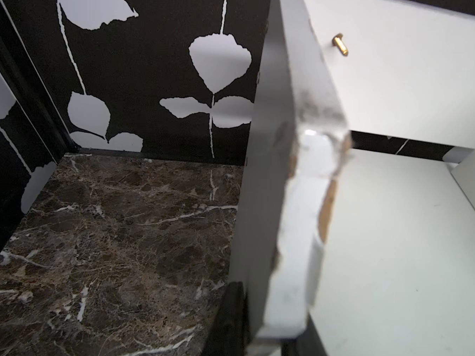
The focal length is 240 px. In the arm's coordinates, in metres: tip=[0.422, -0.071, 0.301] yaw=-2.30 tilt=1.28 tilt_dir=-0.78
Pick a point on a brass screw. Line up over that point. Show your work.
Brass screw: at (336, 40)
Spot straight below the gripper: (264, 292)
Gap right in the image ≈ 0.033 m
Gap up in the image ≈ 0.114 m
Image right, in the arm's axes = (cos(yaw), sin(yaw)) = (cos(-2.30), sin(-2.30)) = (-0.666, -0.746)
Image up, in the arm's axes = (-sin(yaw), cos(yaw)) = (0.746, -0.666)
Move = gap right × image right + gap up × image up = 0.033 × (-0.666, -0.746) + 0.114 × (0.746, -0.666) = (0.063, -0.101) m
New position = tip + move = (0.422, -0.071) + (0.063, -0.101) = (0.485, -0.172) m
Distance to move = √(0.063² + (-0.101)²) = 0.119 m
Lined up already (within 0.02 m)? 0.119 ≥ 0.02, so no
